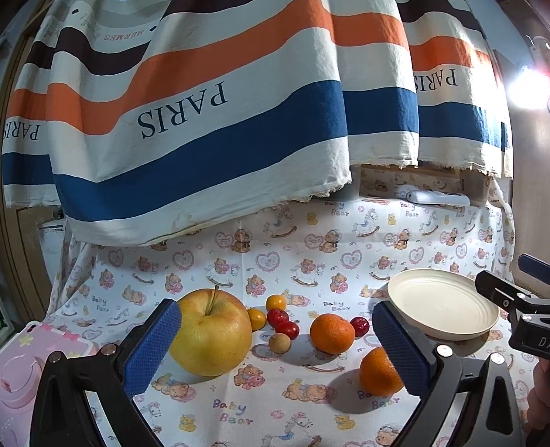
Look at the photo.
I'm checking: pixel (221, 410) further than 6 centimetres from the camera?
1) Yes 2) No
1
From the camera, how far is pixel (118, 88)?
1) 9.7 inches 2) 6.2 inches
1
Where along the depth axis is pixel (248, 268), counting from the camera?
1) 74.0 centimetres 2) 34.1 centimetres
2
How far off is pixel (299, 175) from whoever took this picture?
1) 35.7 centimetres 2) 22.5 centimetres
2
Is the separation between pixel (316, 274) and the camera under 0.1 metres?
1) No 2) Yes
1
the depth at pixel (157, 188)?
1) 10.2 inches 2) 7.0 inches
1
